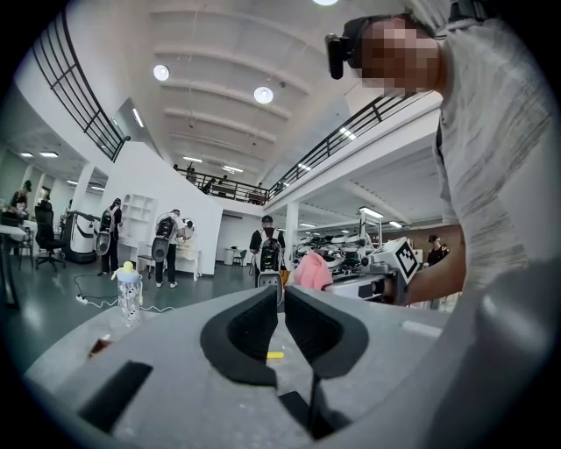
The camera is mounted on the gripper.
**Question:** How far into the scene is the cloth at (x=310, y=270), counting from the camera? No need to be exact.
**Answer:** Roughly 0.2 m.

**Question:** Say the depth of point (x=204, y=272). No need to be exact.
**Answer:** Maybe 3.2 m.

**Question:** How far from point (x=199, y=196) is the cloth at (x=310, y=270)? No need to be exact.
**Answer:** Roughly 4.0 m.

**Question:** How far does the camera sit from point (x=199, y=196)? No need to be exact.
**Answer:** The depth is 3.4 m.

**Question:** Does the camera see point (x=181, y=282) from a shorter distance than point (x=217, y=165)?
**Answer:** Yes.

**Question:** Is point (x=329, y=119) farther from the camera than point (x=328, y=188)?
**Answer:** Yes.

**Question:** Estimate depth: point (x=329, y=238). No need to be exact.
**Answer:** Maybe 2.5 m.

